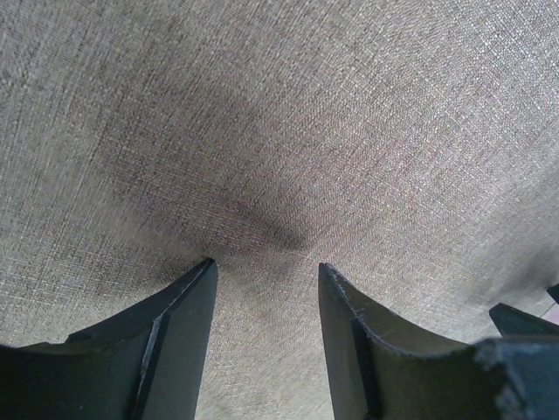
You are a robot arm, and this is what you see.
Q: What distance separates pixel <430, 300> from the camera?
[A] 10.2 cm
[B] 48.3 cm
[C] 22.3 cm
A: [C]
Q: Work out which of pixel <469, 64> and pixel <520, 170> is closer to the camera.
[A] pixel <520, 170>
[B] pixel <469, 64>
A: [B]
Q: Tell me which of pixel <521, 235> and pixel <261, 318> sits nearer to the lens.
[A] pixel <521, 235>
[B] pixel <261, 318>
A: [B]
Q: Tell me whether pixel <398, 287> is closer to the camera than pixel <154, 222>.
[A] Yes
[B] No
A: [B]
